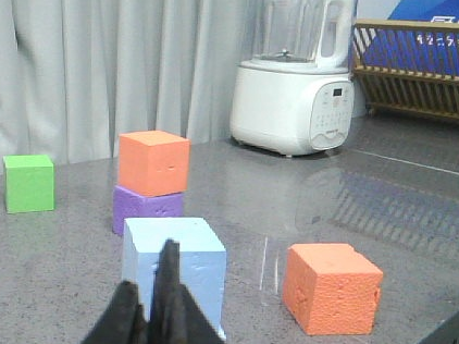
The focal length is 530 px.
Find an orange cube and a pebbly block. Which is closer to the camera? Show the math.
Orange cube: at (152, 158), depth ≈ 58.9 cm
Pebbly block: at (332, 292), depth ≈ 45.4 cm
Depths: 45.4 < 58.9
Closer to the camera: pebbly block
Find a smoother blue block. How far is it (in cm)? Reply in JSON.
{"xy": [203, 254], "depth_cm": 33.5}
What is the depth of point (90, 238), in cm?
63.3
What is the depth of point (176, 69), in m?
1.037
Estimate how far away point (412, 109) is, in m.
1.522
